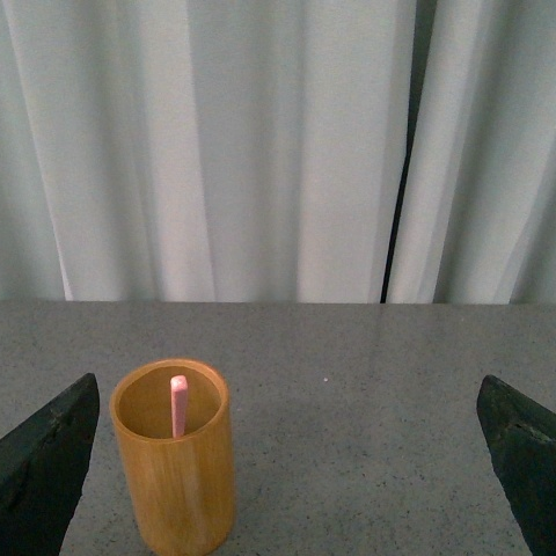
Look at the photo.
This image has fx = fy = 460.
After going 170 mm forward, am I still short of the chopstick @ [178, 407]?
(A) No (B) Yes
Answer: A
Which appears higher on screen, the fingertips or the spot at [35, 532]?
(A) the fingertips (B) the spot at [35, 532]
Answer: A
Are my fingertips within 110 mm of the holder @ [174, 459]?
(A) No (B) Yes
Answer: A
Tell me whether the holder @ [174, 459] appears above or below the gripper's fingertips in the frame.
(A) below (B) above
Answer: A
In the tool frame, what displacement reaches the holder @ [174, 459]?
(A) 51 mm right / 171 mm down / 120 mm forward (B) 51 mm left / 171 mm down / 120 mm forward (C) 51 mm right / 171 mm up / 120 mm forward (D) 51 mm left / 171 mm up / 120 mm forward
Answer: B
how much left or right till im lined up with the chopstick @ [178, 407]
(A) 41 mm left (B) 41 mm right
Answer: A
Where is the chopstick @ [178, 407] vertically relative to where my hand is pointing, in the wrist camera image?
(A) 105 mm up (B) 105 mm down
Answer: B
